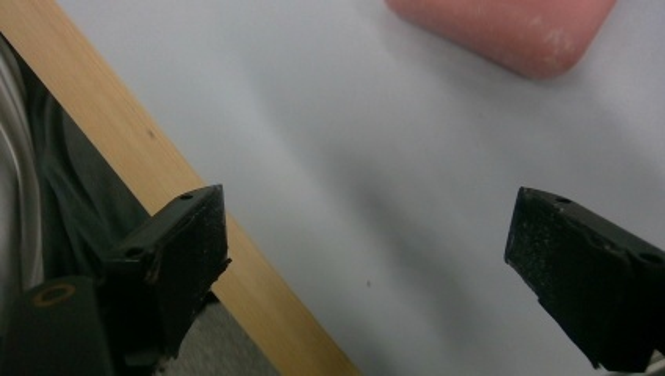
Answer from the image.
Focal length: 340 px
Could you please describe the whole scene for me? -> A pale, smooth tabletop with a light wooden edge fills most of the view, and a pinkish-red object with rounded corners sits partly in view at the top. Black gripper fingers reach in from the lower left and right. Dark and grey fabric-like material and a grey floor can be seen beyond the table's edge.
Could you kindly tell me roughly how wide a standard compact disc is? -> About 12 centimetres
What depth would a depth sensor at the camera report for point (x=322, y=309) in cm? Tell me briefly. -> The camera sees point (x=322, y=309) at a depth of 17.7 cm.
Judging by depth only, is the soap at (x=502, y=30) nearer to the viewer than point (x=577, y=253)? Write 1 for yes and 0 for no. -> 0
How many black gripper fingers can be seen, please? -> Two
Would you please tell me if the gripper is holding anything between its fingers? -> No, there is nothing held between the fingers.
